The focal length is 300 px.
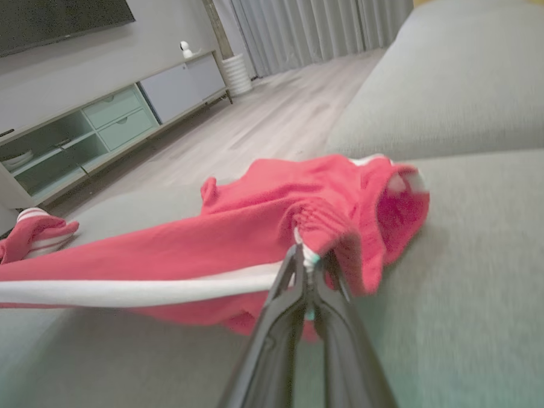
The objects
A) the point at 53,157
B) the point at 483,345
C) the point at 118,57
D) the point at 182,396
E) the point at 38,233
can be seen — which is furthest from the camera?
the point at 118,57

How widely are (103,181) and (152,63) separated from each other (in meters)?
1.183

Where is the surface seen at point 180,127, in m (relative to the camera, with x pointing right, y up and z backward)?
(-0.836, 0.700, -2.932)

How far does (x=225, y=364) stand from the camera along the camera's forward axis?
0.175 meters

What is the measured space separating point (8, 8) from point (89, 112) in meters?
0.710

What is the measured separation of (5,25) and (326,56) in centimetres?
279.4

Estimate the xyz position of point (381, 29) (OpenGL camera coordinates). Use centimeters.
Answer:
(113.9, 180.8, -310.2)

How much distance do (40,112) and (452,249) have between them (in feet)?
8.399

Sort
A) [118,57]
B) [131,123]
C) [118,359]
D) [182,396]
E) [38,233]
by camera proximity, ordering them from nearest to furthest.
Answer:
[182,396] < [118,359] < [38,233] < [131,123] < [118,57]

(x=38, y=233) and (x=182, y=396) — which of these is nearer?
(x=182, y=396)

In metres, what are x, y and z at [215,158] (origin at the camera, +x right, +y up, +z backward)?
(-0.323, 0.260, -1.823)

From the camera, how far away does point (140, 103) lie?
7.423 ft

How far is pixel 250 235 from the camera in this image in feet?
0.555

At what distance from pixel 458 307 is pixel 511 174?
15.6cm

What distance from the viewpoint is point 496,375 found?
4.52 inches

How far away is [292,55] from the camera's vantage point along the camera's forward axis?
3.677 meters

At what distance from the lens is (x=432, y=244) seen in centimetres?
19.1

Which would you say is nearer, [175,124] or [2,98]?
[2,98]

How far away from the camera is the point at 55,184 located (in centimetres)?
185.0

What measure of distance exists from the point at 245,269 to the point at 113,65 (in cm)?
285.3

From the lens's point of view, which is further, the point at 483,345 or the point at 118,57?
the point at 118,57

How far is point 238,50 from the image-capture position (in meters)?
3.685

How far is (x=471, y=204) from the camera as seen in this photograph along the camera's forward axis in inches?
8.40
